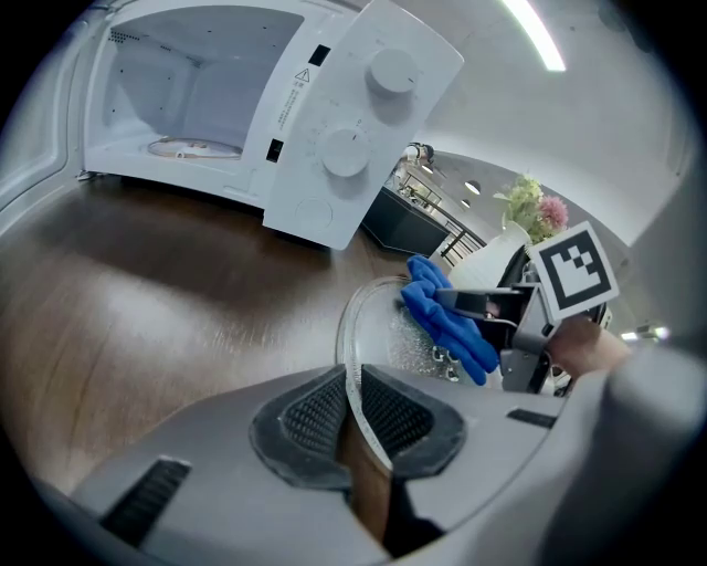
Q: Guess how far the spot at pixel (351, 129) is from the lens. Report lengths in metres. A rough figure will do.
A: Roughly 0.10 metres from the viewpoint.
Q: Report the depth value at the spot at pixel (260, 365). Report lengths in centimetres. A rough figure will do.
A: That's 9 centimetres.
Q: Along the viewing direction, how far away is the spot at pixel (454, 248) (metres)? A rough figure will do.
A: Estimated at 2.74 metres.
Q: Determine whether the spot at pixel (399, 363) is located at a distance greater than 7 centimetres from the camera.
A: Yes
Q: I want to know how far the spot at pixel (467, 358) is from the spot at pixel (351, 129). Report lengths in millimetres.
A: It comes to 240 millimetres.
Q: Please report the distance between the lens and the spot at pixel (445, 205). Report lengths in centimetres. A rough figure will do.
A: The spot at pixel (445, 205) sits about 429 centimetres away.
